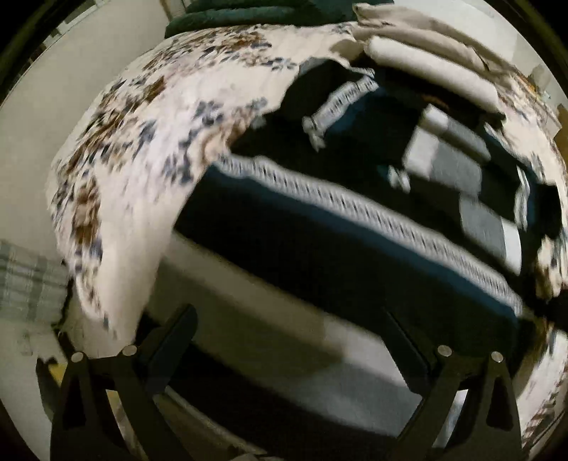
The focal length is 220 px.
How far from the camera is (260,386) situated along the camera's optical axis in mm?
157

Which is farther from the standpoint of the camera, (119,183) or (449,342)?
(119,183)

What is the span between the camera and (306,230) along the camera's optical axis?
187mm

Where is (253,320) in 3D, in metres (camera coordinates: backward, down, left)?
(-0.174, 0.067, 0.026)

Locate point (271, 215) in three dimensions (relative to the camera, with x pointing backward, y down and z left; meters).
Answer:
(-0.197, -0.023, 0.012)

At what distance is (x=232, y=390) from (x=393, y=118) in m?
0.34

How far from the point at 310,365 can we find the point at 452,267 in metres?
0.15

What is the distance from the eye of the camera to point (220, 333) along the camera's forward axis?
0.17 metres

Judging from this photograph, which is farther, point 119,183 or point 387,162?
point 119,183

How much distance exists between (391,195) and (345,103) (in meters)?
0.14

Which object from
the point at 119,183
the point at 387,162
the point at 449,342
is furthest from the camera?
the point at 119,183

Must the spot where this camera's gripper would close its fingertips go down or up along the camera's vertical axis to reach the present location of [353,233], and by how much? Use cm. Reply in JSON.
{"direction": "up", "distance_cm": 4.0}

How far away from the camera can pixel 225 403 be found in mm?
153

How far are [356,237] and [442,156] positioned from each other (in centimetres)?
16.1

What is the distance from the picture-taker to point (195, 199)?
21.5cm

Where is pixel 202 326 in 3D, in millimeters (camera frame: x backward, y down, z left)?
(-179, 79, 75)

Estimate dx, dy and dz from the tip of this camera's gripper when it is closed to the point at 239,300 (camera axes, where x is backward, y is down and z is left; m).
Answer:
(-0.050, 0.017, 0.039)

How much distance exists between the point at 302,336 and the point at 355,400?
7.7 centimetres

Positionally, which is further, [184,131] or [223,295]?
[184,131]

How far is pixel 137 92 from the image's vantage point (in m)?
0.35

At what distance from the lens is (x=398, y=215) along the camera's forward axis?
0.18m

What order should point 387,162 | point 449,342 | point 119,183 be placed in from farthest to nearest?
point 119,183 > point 387,162 > point 449,342

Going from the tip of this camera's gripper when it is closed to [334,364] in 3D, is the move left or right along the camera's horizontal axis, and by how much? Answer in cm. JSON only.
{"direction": "right", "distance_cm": 4.2}

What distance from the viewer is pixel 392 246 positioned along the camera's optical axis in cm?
17.1

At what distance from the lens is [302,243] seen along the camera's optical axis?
7.25 inches

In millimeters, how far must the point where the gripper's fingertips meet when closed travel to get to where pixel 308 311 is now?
49

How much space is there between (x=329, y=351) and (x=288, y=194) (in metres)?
0.14
